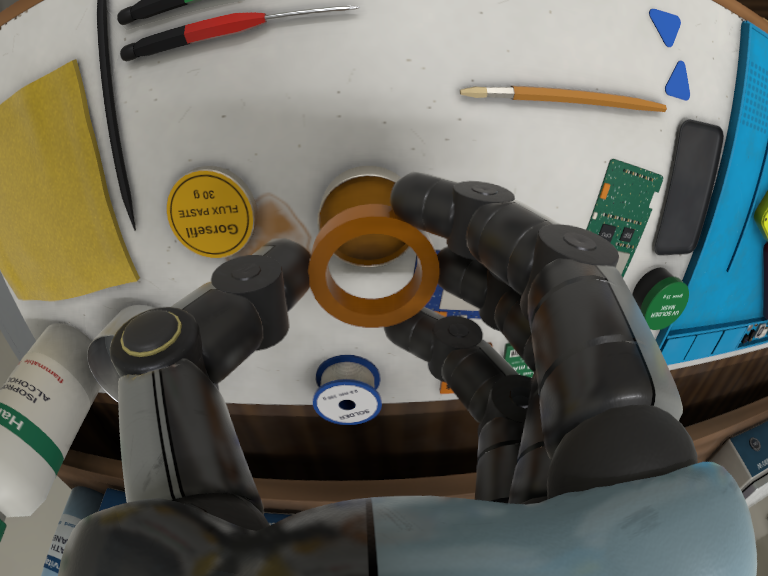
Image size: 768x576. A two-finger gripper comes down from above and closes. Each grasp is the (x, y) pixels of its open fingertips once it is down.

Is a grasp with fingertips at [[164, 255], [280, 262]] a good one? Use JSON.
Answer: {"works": false, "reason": "slips"}

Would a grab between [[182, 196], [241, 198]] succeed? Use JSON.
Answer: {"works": false, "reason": "too_narrow"}

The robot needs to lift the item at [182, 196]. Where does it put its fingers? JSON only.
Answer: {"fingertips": [[165, 166], [260, 255]]}

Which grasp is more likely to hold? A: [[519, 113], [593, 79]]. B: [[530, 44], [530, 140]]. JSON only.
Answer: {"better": "B", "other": "slips"}

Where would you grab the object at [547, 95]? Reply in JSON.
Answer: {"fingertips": [[572, 122], [575, 69]]}

